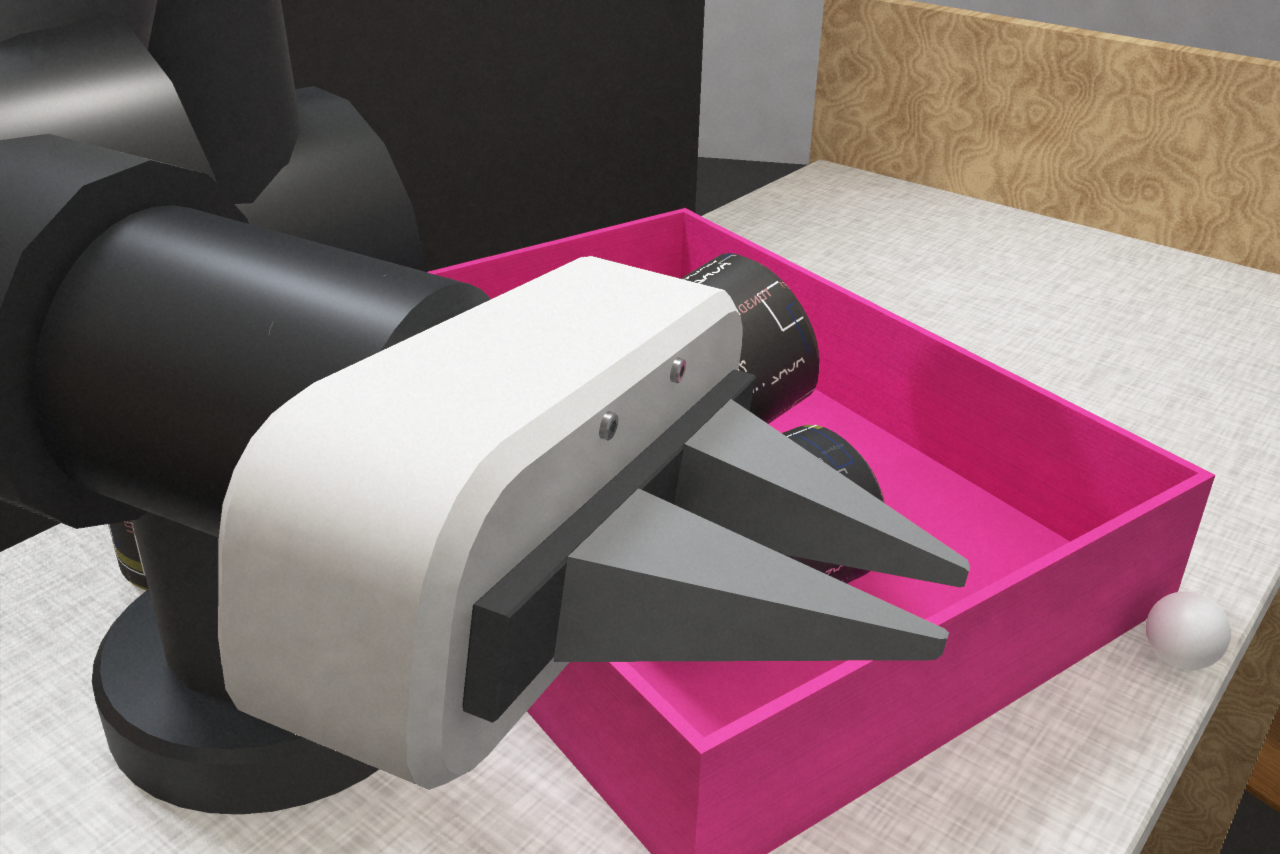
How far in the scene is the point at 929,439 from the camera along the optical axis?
0.690m

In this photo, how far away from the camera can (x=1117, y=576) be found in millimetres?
536

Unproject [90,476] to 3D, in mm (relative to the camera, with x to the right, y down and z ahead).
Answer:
(-110, 10, 241)

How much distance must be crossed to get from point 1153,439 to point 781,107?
308.1cm

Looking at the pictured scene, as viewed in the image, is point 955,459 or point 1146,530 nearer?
point 1146,530

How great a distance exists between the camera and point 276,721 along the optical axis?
0.613 feet

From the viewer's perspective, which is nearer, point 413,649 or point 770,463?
point 413,649

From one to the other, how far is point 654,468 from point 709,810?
23.4cm

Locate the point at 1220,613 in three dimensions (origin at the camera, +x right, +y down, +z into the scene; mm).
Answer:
(258, 83, 534)

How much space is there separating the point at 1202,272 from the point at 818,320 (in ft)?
1.273

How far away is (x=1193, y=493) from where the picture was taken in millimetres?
546

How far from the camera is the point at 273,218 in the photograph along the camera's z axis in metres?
0.384

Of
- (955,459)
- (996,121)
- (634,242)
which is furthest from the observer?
(996,121)

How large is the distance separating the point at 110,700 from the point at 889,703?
11.94 inches

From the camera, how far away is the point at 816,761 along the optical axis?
44.8 cm

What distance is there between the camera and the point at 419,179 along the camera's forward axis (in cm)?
96.2

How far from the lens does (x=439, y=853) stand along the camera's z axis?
45.4 centimetres
